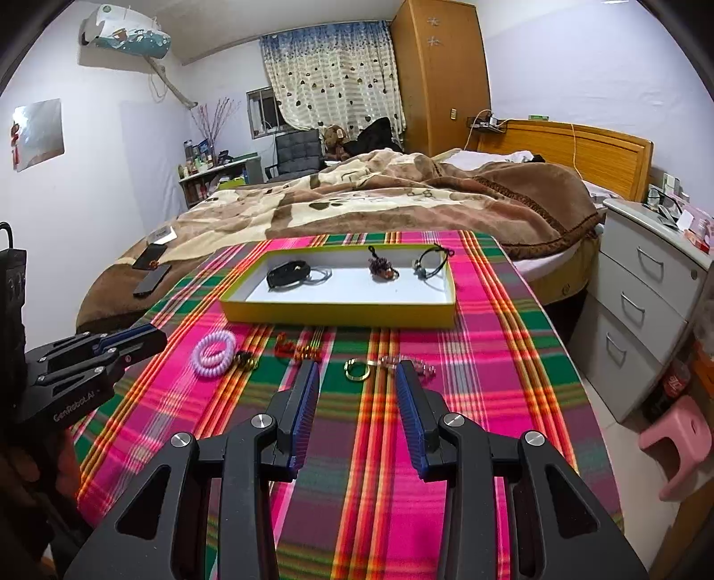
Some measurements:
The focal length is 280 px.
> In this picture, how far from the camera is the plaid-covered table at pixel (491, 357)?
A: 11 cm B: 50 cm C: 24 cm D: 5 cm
C: 24 cm
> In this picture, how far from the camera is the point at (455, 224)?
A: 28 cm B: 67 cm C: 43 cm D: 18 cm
B: 67 cm
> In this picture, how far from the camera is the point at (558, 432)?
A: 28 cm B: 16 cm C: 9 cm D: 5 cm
B: 16 cm
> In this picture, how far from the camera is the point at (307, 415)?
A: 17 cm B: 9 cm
B: 9 cm
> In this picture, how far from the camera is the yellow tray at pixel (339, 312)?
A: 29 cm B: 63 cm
A: 29 cm
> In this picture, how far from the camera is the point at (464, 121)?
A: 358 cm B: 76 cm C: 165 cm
C: 165 cm
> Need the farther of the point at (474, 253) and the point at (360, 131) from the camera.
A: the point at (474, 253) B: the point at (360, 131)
B: the point at (360, 131)
